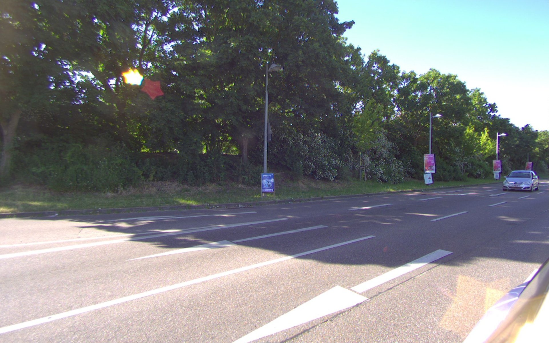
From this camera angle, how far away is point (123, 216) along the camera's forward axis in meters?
8.84

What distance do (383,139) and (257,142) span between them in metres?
14.1

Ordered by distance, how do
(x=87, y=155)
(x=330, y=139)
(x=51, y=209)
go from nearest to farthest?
1. (x=51, y=209)
2. (x=87, y=155)
3. (x=330, y=139)

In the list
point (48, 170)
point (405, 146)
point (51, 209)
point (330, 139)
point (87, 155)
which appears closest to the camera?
point (51, 209)

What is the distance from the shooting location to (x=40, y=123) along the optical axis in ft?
47.3

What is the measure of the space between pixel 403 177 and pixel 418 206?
13986mm

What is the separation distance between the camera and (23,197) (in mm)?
10279

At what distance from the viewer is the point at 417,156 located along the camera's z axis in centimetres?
2910

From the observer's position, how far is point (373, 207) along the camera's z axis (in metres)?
11.3

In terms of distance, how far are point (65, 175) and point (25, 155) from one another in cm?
237

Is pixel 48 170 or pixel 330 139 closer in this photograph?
pixel 48 170

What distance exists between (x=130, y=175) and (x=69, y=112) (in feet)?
17.8

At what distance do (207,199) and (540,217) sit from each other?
1161cm

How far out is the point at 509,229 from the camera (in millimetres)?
7284

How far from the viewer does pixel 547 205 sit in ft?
39.8

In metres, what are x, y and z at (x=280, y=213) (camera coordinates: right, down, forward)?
(0.31, 1.49, 9.57)

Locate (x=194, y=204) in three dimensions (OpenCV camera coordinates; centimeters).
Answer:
(-293, 135, 1095)

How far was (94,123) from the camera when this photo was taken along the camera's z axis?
14.6 m

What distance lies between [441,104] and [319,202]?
2265 cm

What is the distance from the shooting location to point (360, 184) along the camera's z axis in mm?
21211

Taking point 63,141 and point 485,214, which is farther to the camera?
point 63,141

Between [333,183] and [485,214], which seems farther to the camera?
[333,183]

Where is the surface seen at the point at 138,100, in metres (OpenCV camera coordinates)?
(-5.36, -2.62, 11.46)
